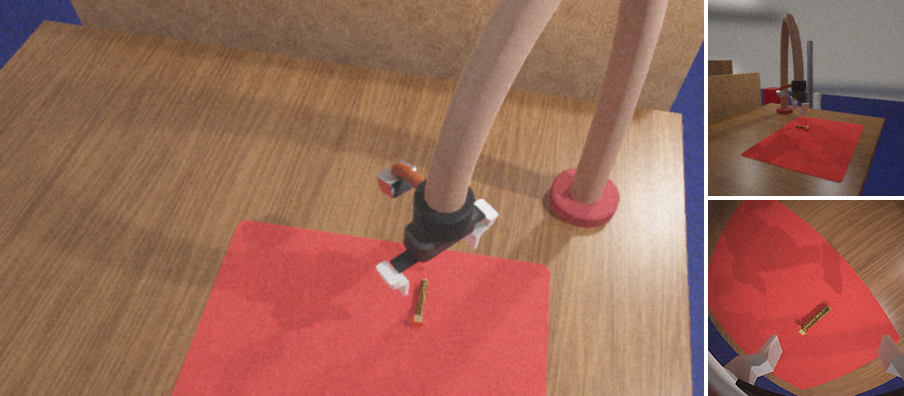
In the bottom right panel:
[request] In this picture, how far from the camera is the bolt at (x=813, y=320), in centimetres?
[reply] Roughly 14.7 cm from the viewpoint.
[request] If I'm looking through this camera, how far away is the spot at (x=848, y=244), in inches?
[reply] Estimated at 4.7 in.
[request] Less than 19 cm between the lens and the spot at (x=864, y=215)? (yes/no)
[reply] Yes.
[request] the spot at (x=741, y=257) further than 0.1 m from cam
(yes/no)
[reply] Yes.
